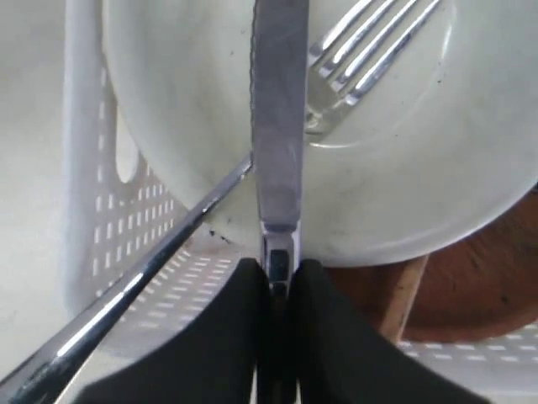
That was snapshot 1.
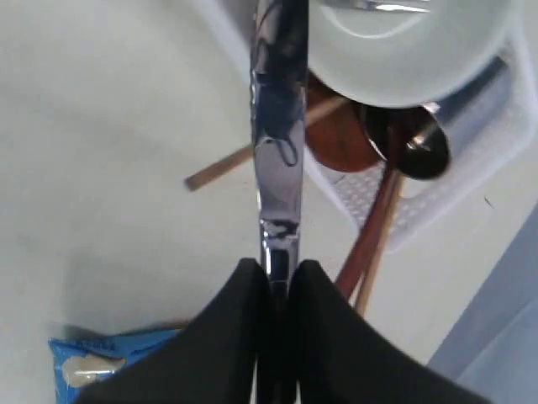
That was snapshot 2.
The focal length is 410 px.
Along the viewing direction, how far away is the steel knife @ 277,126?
9.2 centimeters
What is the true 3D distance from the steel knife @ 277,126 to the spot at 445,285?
44.3 centimeters
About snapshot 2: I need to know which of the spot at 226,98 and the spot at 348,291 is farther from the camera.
The spot at 226,98
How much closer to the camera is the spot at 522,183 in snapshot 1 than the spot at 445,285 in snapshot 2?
36.2 centimeters
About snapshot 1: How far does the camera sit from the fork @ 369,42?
14.5 centimeters
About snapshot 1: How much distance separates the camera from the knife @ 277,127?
8.8 centimeters
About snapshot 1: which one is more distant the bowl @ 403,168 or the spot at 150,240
The spot at 150,240
